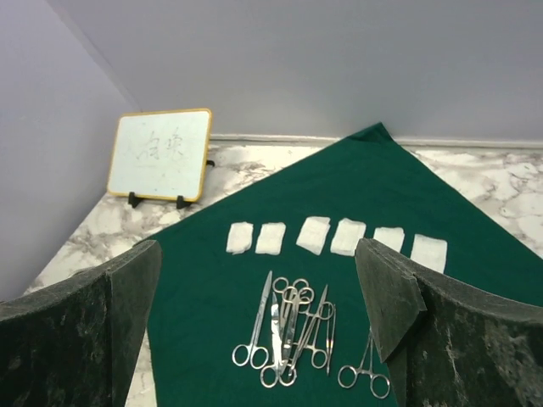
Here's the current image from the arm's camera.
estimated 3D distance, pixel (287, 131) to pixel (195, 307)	0.466 m
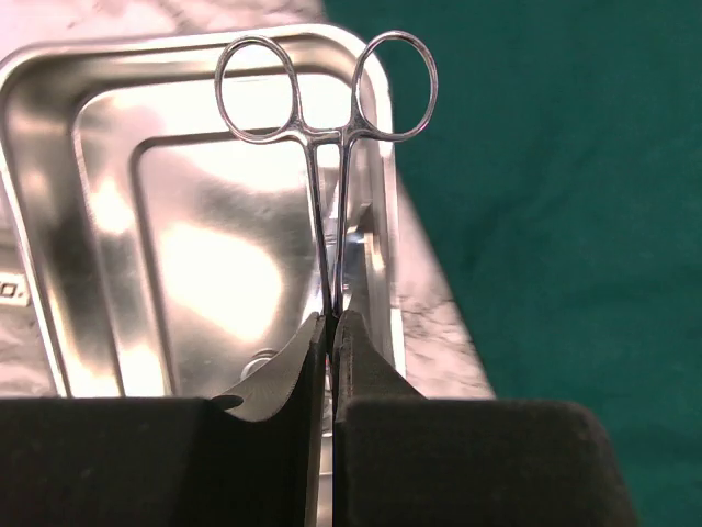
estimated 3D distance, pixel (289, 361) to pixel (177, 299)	0.154 m
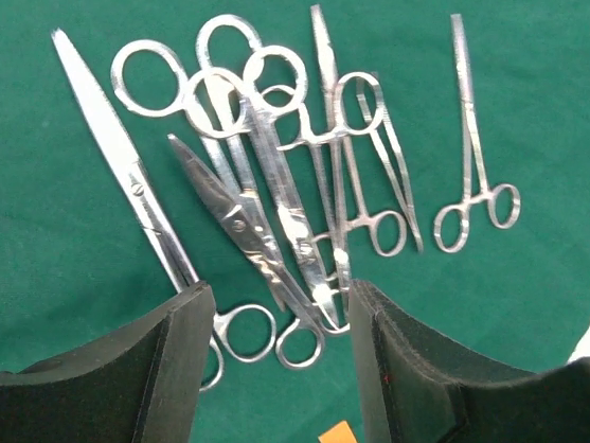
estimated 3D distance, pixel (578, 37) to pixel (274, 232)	0.224 m
